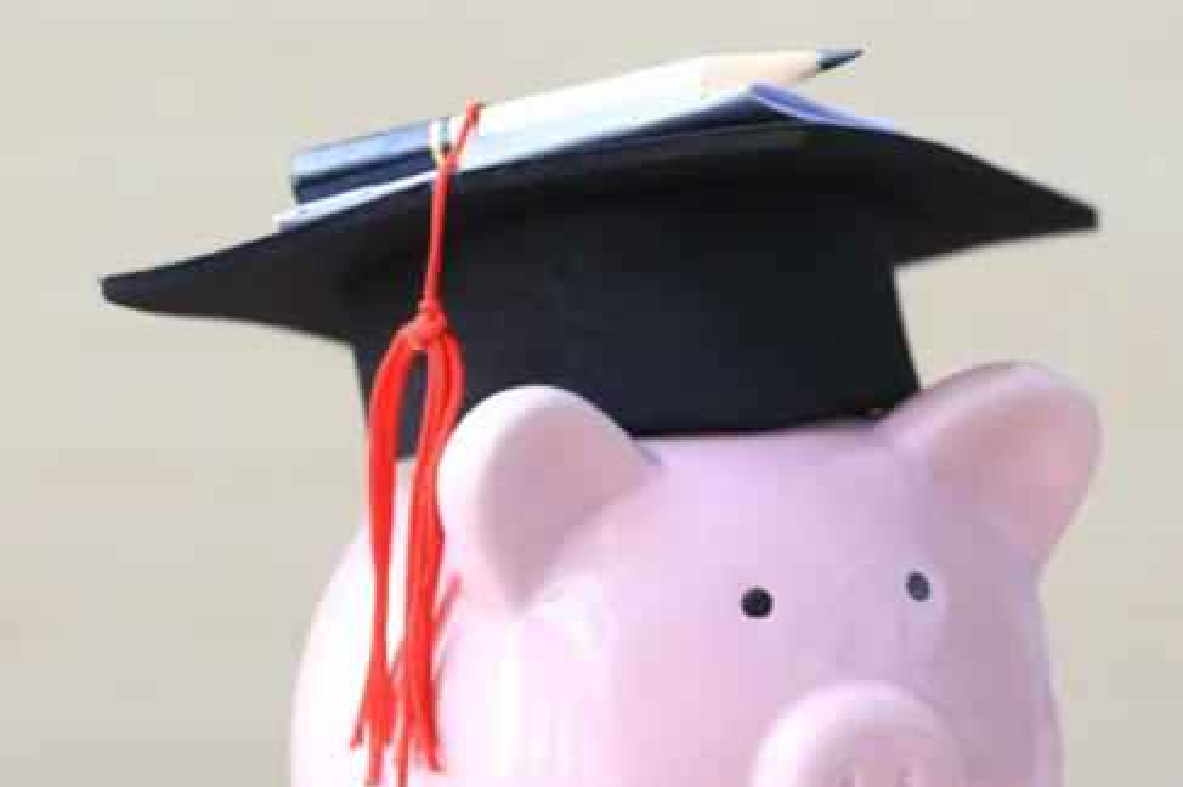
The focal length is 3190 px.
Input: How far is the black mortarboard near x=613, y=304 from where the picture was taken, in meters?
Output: 0.468 m
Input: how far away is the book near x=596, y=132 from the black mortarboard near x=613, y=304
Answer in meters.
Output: 0.025 m
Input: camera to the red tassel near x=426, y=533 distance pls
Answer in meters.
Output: 0.462 m
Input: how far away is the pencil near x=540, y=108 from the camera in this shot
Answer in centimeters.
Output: 48.2 cm
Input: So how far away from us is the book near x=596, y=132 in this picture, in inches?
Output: 18.3 in
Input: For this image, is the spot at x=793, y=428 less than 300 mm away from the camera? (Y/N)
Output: N
